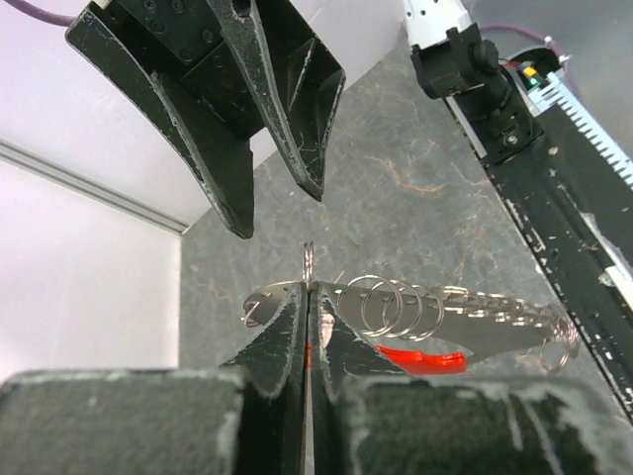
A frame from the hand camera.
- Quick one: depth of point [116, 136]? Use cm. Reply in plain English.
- The distance between the lens and point [116, 136] is 89.5cm.
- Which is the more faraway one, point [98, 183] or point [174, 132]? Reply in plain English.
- Between point [98, 183] and point [174, 132], the one lying at greater depth is point [98, 183].
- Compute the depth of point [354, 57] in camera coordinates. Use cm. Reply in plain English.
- The camera sees point [354, 57] at a depth of 83.1cm.
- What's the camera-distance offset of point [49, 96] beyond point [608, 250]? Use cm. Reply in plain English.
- The depth gap between point [608, 250] and the farther point [49, 96] is 37.1cm.
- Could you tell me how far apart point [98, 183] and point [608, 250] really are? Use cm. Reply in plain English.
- In the real scene, point [98, 183] and point [608, 250] are separated by 98.3cm, point to point.
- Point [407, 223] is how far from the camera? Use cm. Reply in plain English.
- The distance from the camera to point [407, 223] is 62.6cm.
